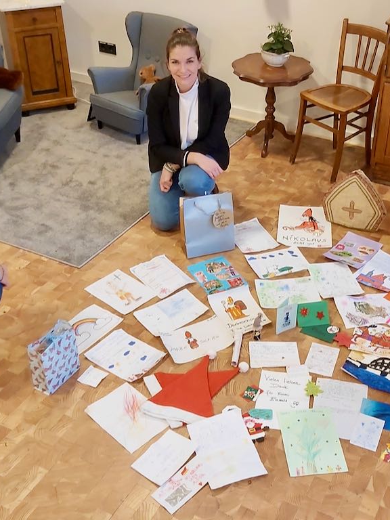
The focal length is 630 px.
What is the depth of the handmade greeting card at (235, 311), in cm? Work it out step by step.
Endpoints: (207, 295), (270, 322)
Real size ≈ 29.3 cm
Apparent size = √((270 − 207)² + (322 − 295)²) = 69 px
Distance = focal length × real size / apparent size = 630 × 29.3 / 69 = 267.5 cm
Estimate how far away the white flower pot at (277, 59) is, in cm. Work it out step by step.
Endpoints: (260, 53), (290, 55)
Real size ≈ 17.7 cm
Apparent size = √((290 − 260)² + (55 − 53)²) = 30 px
Distance = focal length × real size / apparent size = 630 × 17.7 / 30 = 371.7 cm
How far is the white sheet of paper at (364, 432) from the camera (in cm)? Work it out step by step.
Endpoints: (372, 416), (362, 448)
Real size ≈ 11.4 cm
Apparent size = √((372 − 362)² + (448 − 416)²) = 34 px
Distance = focal length × real size / apparent size = 630 × 11.4 / 34 = 211.2 cm
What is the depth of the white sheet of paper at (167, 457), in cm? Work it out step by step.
Endpoints: (144, 477), (185, 437)
Real size ≈ 18.8 cm
Apparent size = √((185 − 144)² + (477 − 437)²) = 57 px
Distance = focal length × real size / apparent size = 630 × 18.8 / 57 = 207.8 cm
